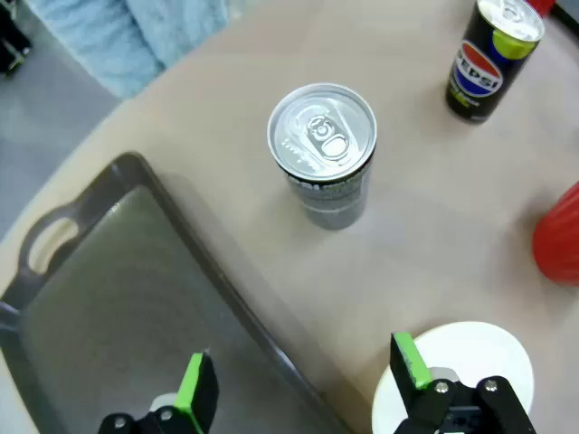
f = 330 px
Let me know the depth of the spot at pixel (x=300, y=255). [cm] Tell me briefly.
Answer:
Estimated at 24.7 cm.
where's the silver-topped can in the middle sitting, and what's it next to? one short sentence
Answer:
It's standing on the beige table, next to the dark tray.
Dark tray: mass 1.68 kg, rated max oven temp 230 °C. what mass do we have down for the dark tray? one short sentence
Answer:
The dark tray's mass is 1.68 kg.
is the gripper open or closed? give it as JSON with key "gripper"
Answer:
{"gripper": "open"}
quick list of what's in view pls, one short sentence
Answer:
There's a dark tray with a handle, a silver-topped can, a Pepsi can, a round white object, red objects at the right side, some light blue fabric and the gripper fingers, around a beige table.
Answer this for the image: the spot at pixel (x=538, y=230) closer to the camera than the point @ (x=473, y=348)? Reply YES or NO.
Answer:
NO
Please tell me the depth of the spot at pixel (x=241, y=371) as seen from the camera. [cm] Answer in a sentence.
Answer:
It's about 23.1 cm away.
